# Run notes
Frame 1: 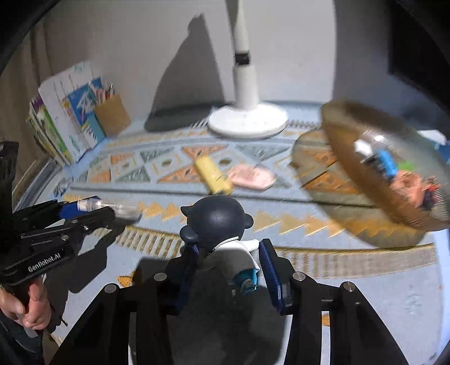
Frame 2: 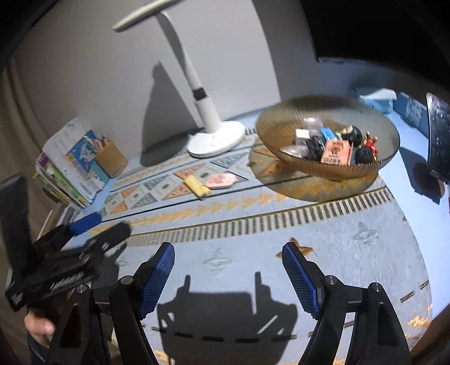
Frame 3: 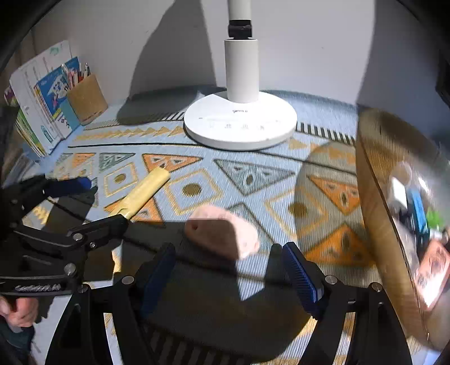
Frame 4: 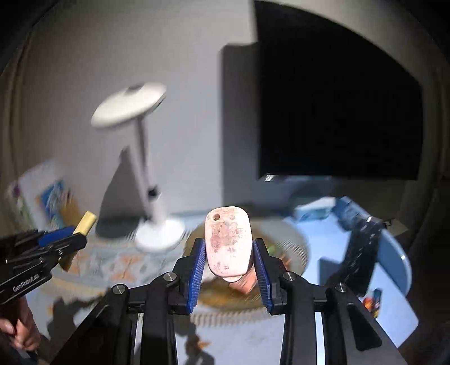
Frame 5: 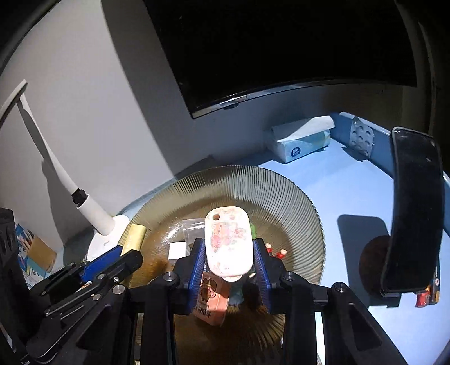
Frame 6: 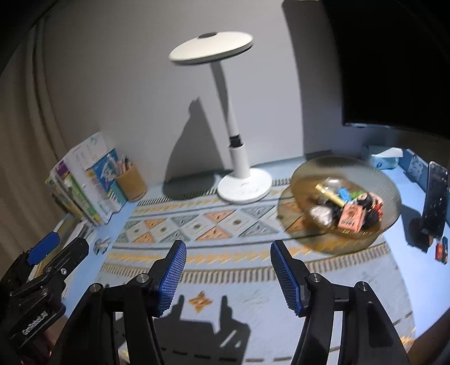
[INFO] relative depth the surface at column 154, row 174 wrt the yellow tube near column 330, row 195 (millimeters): 285
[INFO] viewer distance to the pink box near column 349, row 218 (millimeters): 279
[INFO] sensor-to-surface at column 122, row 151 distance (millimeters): 563
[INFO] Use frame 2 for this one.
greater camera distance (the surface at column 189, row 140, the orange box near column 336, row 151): surface at column 189, row 140
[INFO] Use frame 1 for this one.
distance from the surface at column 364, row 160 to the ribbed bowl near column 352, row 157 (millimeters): 110
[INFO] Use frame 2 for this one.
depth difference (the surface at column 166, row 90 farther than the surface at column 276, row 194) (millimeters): 152
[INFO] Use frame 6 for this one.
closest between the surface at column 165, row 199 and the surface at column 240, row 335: surface at column 240, row 335
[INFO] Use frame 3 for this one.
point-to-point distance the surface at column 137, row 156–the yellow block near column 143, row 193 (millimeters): 78
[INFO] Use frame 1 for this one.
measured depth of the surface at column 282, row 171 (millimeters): 220
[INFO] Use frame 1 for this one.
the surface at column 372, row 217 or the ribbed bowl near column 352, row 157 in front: ribbed bowl near column 352, row 157
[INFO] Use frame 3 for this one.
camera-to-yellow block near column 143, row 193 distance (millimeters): 153
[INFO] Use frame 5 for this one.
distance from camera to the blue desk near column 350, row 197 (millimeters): 237
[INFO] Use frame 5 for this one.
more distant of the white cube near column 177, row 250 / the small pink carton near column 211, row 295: white cube
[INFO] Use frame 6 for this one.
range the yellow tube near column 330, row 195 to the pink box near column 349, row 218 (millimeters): 76
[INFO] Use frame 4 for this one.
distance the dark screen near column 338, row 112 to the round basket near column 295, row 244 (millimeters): 375
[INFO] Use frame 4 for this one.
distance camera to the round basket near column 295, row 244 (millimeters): 381
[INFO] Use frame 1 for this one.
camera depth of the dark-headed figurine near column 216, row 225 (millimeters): 101
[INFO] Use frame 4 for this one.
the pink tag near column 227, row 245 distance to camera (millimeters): 115
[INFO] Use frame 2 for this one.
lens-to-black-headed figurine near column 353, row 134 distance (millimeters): 212
